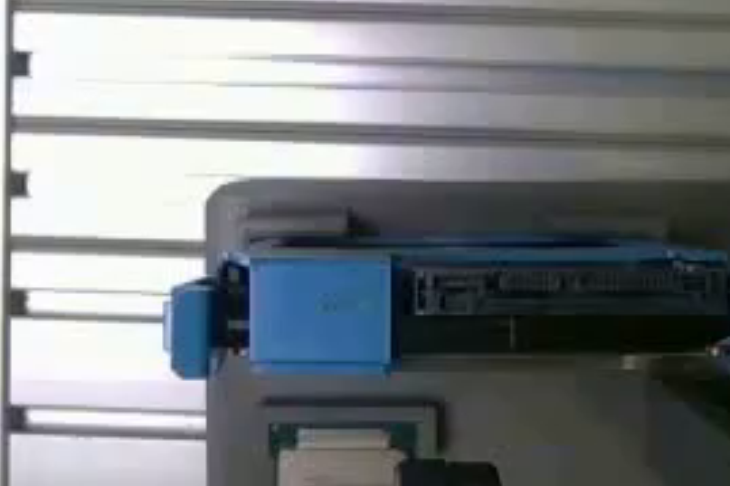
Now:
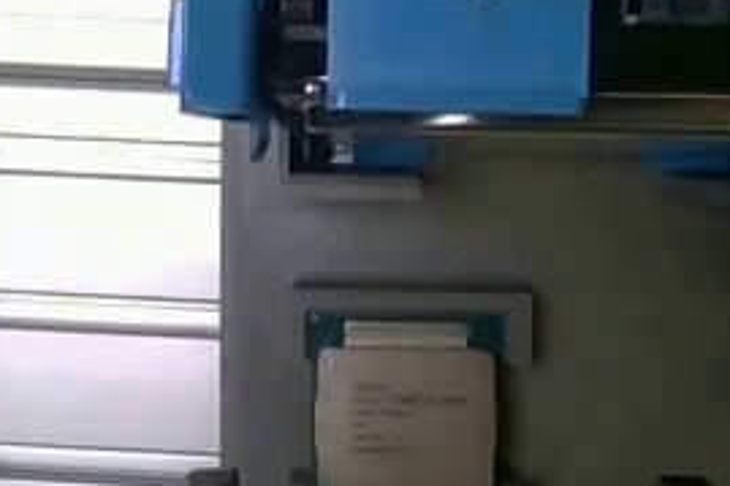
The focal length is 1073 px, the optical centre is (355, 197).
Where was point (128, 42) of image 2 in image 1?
[135, 220]
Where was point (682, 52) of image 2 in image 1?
[447, 331]
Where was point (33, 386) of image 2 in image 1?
[67, 479]
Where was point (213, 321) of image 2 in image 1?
[202, 429]
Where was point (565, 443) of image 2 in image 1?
out of view
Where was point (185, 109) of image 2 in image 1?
[173, 370]
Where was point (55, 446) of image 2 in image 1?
out of view
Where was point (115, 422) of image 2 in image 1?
out of view
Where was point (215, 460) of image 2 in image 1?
out of view
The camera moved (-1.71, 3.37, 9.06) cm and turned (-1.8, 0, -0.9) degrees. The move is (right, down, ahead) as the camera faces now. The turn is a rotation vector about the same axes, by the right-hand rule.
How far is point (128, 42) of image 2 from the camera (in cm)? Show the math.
Match in image 1: (135, 220)
Lens distortion: small
Corrected for the turn = (135, 220) rotated by (1.8, 0, 0.9) degrees = (135, 183)
Disparity in y = 183 − 42 = 141 px
Pixels from centre = 183 − 197 = -14 px
Depth = (focal length × move down − pixels from centre × move ahead) / disparity = (1073 × 3.37 − (-14) × 9.06) / 141 = (3616.01 − (-126.84)) / 141 = 3742.85 / 141 = 26.5 cm
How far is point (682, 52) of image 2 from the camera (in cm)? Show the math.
Match in image 1: (447, 331)
Lens distortion: small
Corrected for the turn = (447, 331) rotated by (1.8, 0, 0.9) degrees = (445, 298)
Disparity in y = 298 − 52 = 246 px
Pixels from centre = 298 − 197 = 101 px
Depth = (focal length × move down − pixels from centre × move ahead) / disparity = (1073 × 3.37 − 101 × 9.06) / 246 = (3616.01 − 915.06) / 246 = 2700.95 / 246 = 11.0 cm
